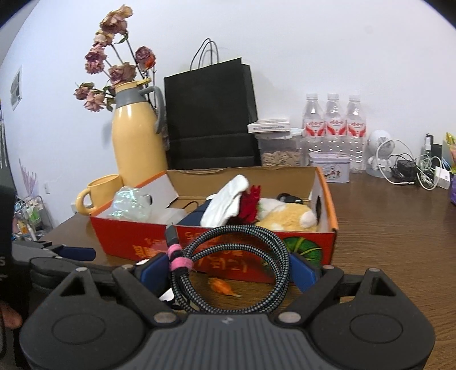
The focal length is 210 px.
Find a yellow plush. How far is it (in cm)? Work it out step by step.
Position in the image: (288, 216)
Edge pixels: (265, 216), (316, 217)
Size in the image = sqrt((316 - 265)^2 + (217 - 216)^2) = 51 px
Physical size: about 6.1 cm
Depth = focal length * physical size / size in the image = 210 * 6.1 / 51 = 25.1 cm
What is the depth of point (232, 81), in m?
0.470
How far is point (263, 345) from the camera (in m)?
0.044
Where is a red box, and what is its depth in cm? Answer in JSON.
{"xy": [173, 188], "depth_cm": 47.4}
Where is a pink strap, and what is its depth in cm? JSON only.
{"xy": [178, 262], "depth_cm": 12.8}
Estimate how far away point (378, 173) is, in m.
0.486
